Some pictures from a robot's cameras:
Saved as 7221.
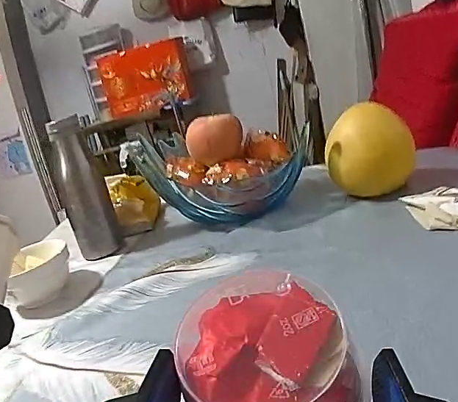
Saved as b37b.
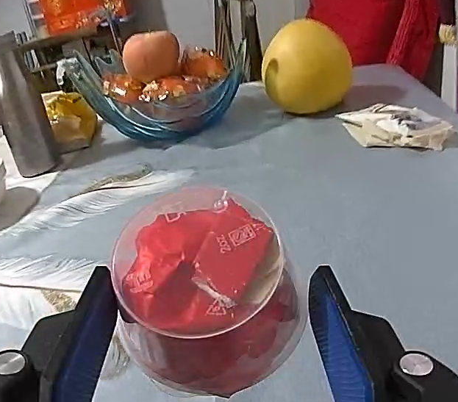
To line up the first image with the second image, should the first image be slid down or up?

up

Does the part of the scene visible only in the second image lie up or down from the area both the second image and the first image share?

down

